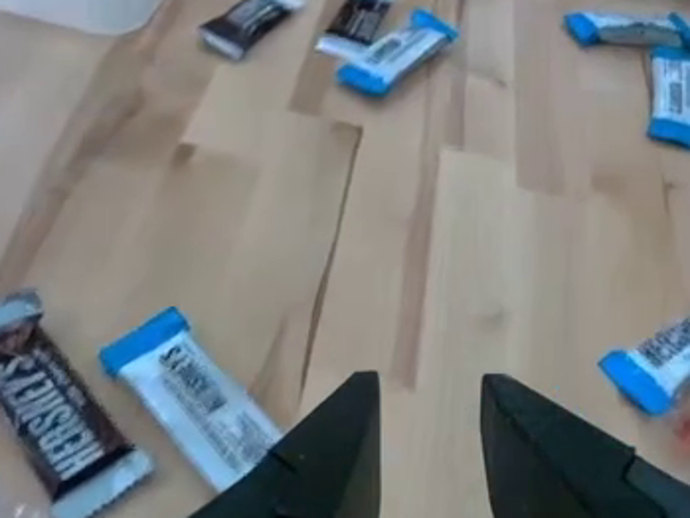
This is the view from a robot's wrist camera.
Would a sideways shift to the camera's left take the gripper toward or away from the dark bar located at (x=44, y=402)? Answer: toward
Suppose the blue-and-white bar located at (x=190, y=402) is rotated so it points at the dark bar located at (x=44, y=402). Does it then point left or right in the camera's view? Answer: left
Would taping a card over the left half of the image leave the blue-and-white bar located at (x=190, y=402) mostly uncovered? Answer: no
